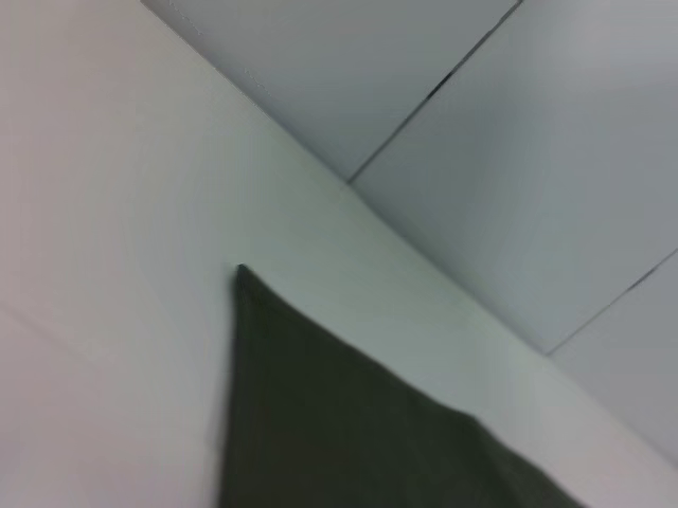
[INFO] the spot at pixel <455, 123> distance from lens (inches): 31
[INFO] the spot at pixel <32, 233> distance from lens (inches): 13
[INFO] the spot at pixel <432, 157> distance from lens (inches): 32
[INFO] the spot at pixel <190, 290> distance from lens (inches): 15
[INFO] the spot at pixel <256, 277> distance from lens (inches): 18
